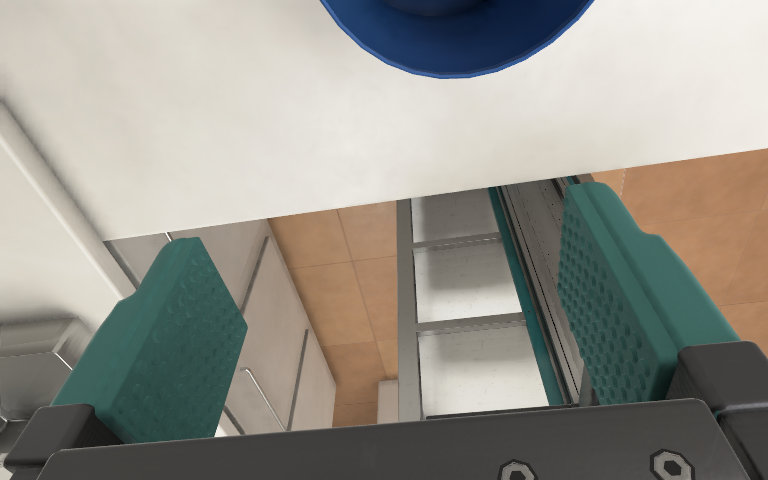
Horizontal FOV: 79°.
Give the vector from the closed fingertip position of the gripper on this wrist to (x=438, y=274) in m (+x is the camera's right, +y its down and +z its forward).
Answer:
(0.139, 0.081, 1.062)

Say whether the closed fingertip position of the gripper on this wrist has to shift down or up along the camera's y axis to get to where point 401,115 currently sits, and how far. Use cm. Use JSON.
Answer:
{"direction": "up", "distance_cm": 19.8}

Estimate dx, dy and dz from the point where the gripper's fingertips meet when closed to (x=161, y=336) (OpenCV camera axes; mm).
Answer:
(-49, 14, -29)

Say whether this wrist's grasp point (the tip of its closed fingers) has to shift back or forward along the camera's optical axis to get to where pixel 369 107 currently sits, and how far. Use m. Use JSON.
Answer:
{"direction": "forward", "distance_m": 0.577}

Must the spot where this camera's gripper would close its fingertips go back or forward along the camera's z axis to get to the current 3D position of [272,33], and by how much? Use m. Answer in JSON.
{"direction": "forward", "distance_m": 0.512}

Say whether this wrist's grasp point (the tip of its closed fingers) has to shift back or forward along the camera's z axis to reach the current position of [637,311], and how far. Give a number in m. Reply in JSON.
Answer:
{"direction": "back", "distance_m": 0.050}

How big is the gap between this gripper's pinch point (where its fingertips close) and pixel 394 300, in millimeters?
2081

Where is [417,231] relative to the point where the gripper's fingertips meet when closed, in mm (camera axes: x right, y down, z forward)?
(102, -33, 1304)

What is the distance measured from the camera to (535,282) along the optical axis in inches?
36.89

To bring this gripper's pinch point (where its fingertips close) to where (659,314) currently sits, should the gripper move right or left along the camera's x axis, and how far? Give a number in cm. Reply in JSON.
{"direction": "right", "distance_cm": 4.6}

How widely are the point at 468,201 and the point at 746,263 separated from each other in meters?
1.488

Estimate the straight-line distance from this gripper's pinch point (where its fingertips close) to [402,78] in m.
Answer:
0.600

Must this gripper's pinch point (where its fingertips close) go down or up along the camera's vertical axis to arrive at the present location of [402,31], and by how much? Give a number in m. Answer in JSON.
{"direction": "up", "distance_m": 0.248}

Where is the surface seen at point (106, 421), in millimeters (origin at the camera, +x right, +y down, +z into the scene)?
(-52, 34, 87)

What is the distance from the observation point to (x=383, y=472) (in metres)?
0.060

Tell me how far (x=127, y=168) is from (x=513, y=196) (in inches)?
33.49

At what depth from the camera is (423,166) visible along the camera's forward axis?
0.771m

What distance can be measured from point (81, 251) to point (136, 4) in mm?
448

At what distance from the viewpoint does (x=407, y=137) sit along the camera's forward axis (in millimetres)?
739

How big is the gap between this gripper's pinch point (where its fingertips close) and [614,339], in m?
0.061
